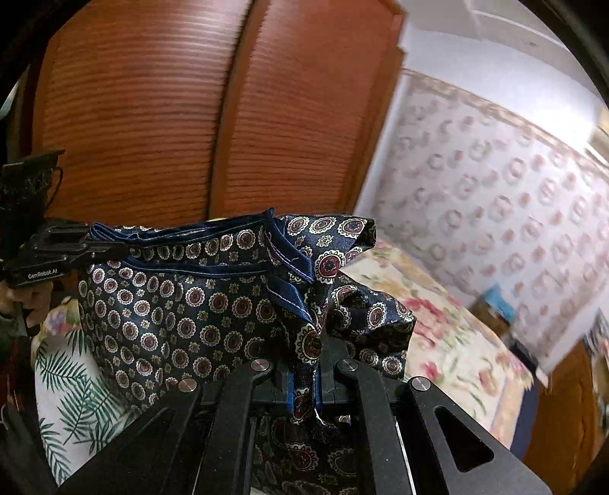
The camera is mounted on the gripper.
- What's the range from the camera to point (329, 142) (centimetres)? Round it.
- 108 cm
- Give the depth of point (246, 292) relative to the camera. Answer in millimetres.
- 143 mm
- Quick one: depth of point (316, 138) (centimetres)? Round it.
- 101 cm
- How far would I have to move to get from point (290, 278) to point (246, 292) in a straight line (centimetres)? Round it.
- 5 cm
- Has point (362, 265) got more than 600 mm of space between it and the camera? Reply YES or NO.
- YES
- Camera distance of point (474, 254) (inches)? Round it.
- 58 in
